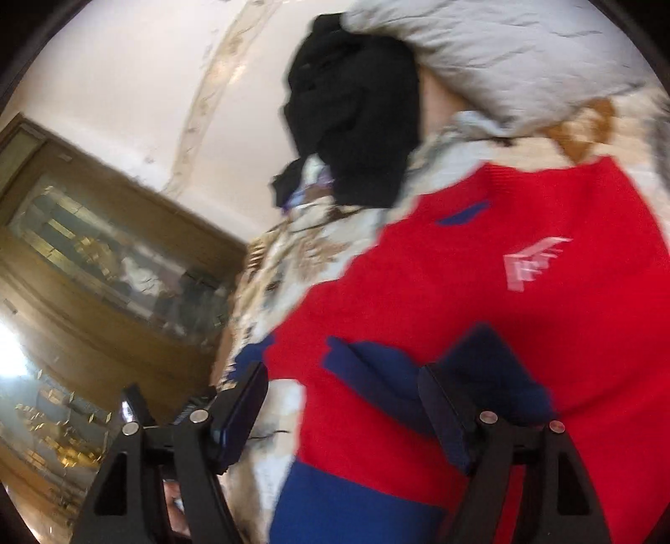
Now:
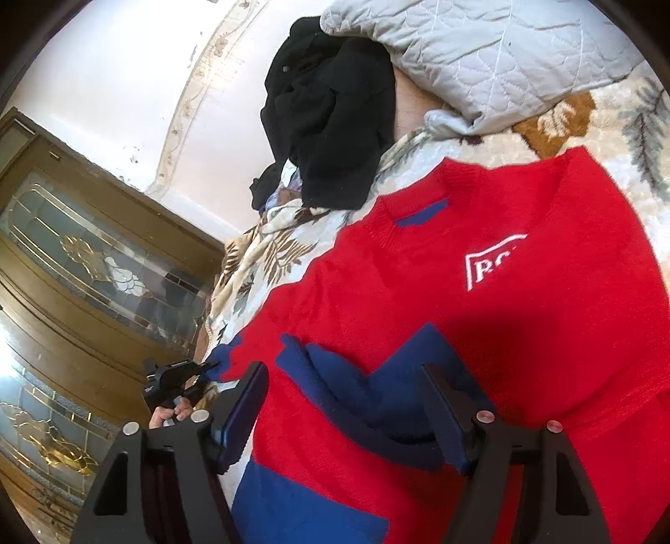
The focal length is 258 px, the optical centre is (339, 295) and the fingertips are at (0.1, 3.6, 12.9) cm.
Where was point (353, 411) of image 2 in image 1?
[409, 406]
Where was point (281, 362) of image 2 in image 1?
[324, 361]
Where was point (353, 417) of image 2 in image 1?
[406, 414]
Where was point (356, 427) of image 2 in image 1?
[411, 423]
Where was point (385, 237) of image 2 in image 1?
[428, 236]
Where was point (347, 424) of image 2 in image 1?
[402, 421]
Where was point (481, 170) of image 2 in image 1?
[521, 173]
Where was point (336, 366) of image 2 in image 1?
[388, 364]
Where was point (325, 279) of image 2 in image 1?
[367, 277]
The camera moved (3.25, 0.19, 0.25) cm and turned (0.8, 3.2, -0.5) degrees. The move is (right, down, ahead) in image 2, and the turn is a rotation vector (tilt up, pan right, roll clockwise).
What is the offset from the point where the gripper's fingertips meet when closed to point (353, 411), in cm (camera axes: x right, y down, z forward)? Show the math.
In image 1: (409, 406)
Lens distortion: too large to triangulate
Depth ≈ 17.8 cm
Right of the camera ≈ 1.0 cm
Down from the camera ≈ 8.6 cm
Offset = (right, down, depth) − fingertips = (1.0, 8.6, 17.8) − (0.1, 3.6, 12.9) = (0.9, 5.0, 4.9) cm
Between the fingers? no
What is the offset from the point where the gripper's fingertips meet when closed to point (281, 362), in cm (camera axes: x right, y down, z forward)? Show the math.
In image 1: (324, 361)
Lens distortion: too large to triangulate
Depth ≈ 26.0 cm
Right of the camera ≈ -6.1 cm
Down from the camera ≈ 7.1 cm
Offset = (right, down, depth) − fingertips = (-6.1, 7.1, 26.0) − (0.1, 3.6, 12.9) = (-6.2, 3.5, 13.1) cm
Between the fingers? no
